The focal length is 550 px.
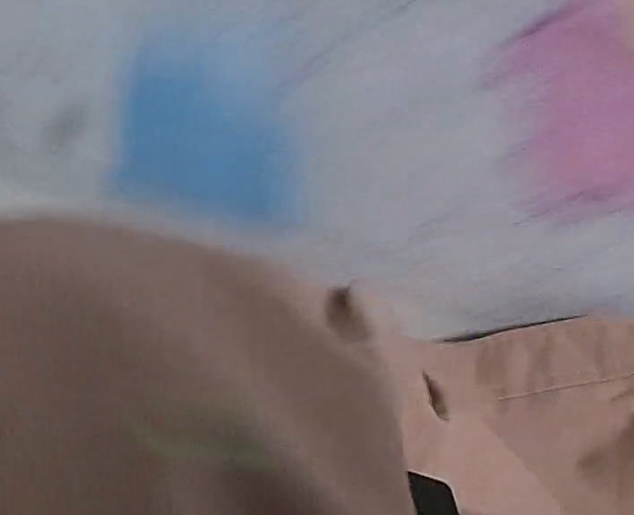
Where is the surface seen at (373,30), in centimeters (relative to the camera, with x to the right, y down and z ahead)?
(2.3, -9.6, 21.8)

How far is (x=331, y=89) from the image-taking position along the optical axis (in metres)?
0.233

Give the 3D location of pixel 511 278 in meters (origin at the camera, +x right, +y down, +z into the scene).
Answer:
(0.092, 0.009, 0.250)

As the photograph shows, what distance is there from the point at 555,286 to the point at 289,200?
5.26 inches

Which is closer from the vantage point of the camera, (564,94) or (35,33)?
(564,94)

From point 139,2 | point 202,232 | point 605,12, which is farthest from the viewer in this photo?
point 202,232

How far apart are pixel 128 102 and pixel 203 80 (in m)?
0.043

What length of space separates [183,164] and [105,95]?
56 millimetres

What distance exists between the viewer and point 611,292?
24.0 centimetres

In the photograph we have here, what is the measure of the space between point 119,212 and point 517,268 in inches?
8.12

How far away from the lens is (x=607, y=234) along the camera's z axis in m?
0.229

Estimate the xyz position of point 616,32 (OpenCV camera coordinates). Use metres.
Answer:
(0.123, -0.096, 0.192)

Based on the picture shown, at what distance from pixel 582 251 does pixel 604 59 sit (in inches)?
3.50

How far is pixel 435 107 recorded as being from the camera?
22.6 cm

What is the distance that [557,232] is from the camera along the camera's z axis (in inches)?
9.26

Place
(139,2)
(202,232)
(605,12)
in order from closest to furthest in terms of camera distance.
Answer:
(605,12) → (139,2) → (202,232)

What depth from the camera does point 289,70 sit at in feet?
0.765

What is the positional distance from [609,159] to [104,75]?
0.792ft

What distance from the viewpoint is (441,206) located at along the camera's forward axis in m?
0.244

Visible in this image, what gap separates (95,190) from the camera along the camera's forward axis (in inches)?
11.11

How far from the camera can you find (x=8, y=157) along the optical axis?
0.287 m

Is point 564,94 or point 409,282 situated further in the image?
point 409,282
